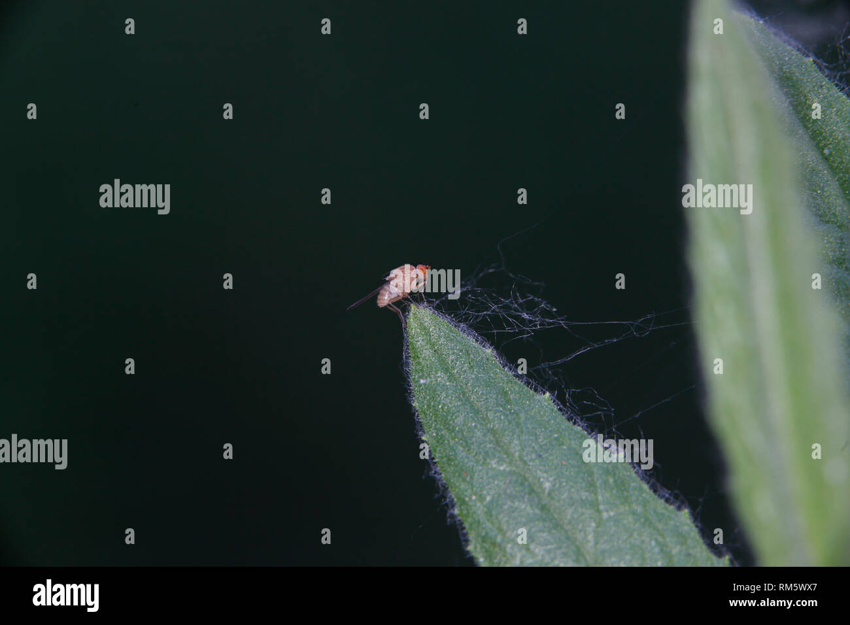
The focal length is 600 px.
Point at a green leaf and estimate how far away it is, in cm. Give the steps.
Position in the image: (532, 467)
Edges: (407, 350), (721, 564)
Apparent size = sqrt((721 - 407)^2 + (564 - 350)^2) = 380 px
Actual size: about 2.0 cm
Distance = focal length * actual size / apparent size = 600 * 2.0 / 380 = 3.2 cm
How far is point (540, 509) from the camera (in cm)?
3.1
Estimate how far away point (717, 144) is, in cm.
3.8
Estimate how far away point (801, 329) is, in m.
0.031
